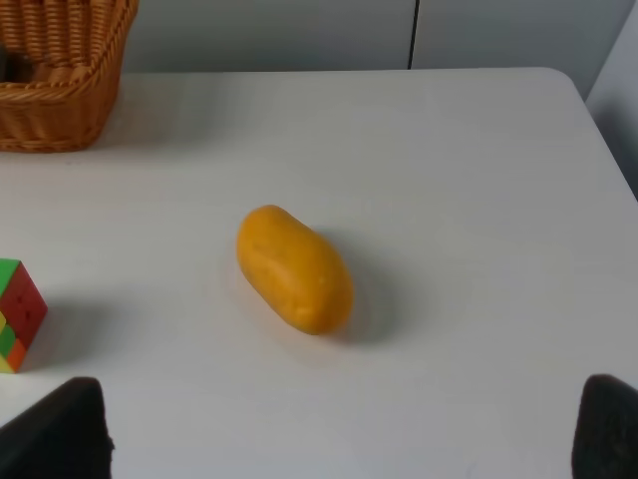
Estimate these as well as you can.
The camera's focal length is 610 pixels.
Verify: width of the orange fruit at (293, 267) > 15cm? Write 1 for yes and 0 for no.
0
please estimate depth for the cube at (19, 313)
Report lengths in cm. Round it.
41cm.
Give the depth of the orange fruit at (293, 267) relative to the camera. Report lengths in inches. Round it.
16in.
